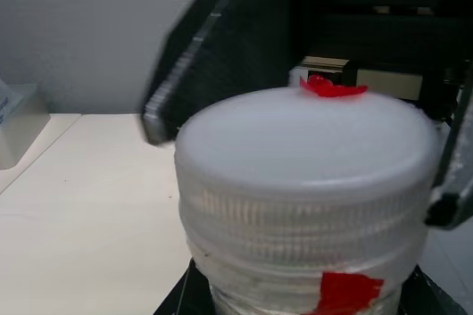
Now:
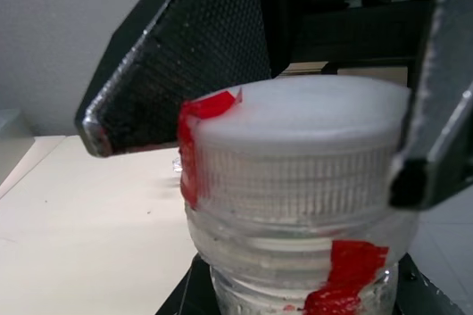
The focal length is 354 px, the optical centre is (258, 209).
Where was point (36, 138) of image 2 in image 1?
[51, 115]
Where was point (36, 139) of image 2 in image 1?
[51, 116]
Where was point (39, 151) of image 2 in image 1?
[56, 128]
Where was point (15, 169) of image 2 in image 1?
[32, 146]
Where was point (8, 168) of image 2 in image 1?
[26, 144]
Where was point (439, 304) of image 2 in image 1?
on the gripper
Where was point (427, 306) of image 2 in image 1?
on the gripper
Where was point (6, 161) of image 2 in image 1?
[24, 137]
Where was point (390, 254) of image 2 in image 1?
on the gripper
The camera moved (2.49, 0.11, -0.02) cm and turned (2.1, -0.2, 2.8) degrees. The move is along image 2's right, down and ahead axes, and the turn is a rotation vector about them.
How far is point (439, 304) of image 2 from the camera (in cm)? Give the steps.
In image 1: it moves with the camera, so can't triangulate
Depth by eye ≈ 6.1 cm
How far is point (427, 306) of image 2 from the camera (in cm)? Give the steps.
In image 1: it moves with the camera, so can't triangulate
Depth by eye ≈ 6.1 cm
